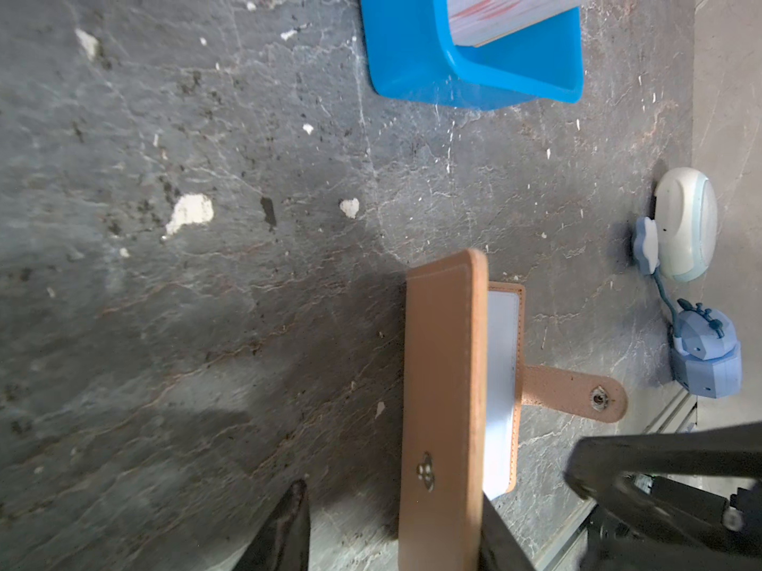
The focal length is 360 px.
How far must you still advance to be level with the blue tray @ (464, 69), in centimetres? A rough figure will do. approx. 5 centimetres
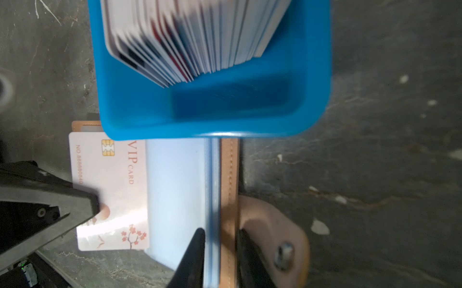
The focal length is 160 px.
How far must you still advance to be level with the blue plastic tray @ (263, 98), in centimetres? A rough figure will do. approx. 2 centimetres
